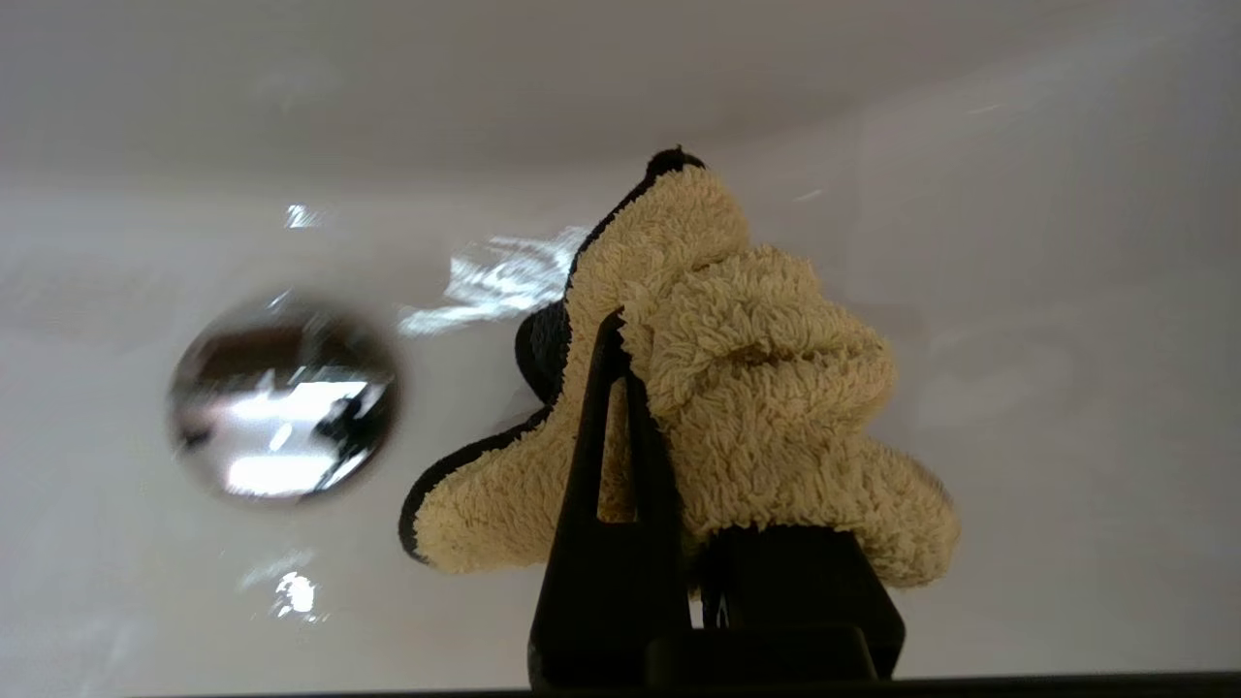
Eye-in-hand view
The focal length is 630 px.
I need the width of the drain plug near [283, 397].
73 mm.

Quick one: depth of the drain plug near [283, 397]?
207 mm.

